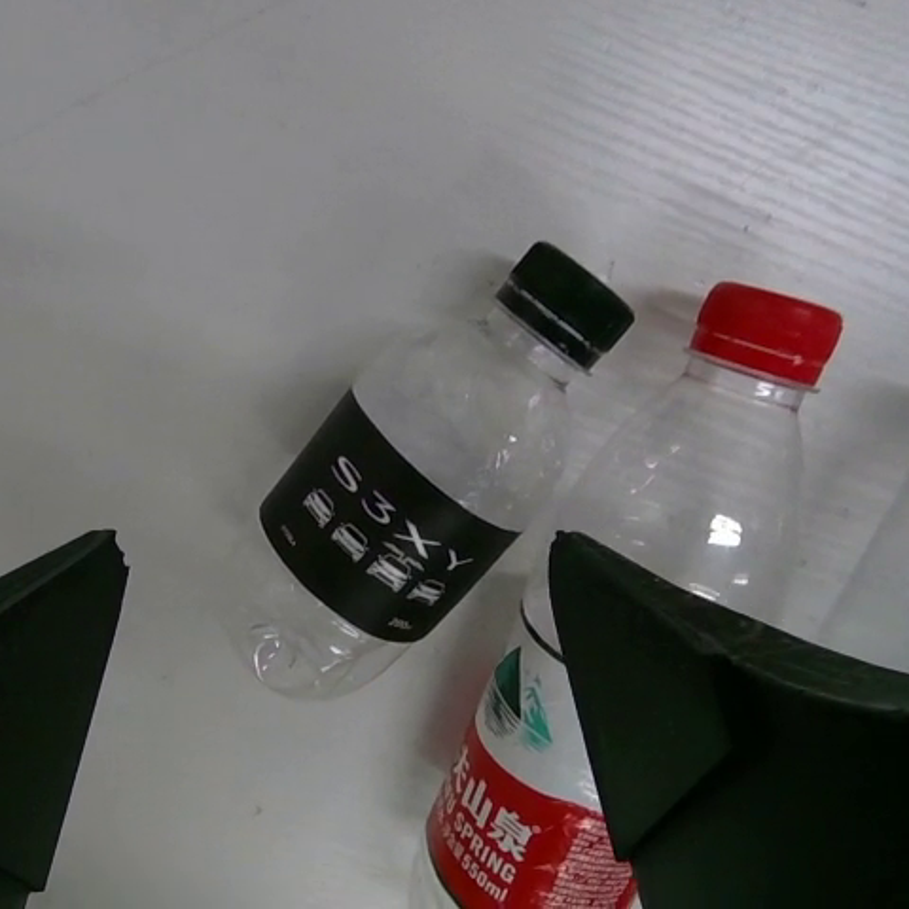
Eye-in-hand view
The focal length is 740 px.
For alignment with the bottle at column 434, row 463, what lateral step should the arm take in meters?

right: 0.023

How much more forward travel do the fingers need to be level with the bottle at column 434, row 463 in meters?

0.030

